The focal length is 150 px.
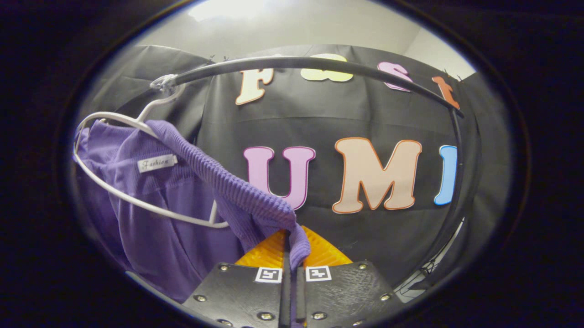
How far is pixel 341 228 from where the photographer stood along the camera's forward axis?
1.495 feet

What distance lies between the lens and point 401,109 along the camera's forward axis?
42.7 cm

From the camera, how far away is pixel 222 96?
0.67 metres

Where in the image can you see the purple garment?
(173,200)

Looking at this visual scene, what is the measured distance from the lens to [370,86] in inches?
18.33

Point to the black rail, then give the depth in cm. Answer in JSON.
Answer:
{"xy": [320, 63], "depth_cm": 11.5}

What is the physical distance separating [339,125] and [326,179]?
0.22 metres

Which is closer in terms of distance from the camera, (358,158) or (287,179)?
(358,158)

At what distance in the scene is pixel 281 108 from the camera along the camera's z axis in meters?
0.56

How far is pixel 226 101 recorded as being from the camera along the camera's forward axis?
2.152ft

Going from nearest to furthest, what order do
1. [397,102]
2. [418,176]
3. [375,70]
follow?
[375,70] < [418,176] < [397,102]

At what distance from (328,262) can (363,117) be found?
529 mm

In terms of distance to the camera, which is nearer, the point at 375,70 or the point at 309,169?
the point at 375,70

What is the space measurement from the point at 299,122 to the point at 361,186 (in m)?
0.34

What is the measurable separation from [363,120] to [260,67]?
452 mm

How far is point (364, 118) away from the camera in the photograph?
458 millimetres

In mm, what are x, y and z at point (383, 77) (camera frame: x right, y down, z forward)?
(108, -124, 117)

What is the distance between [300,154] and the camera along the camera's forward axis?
51.8 cm

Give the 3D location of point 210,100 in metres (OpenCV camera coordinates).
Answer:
(-0.487, -0.448, 0.666)
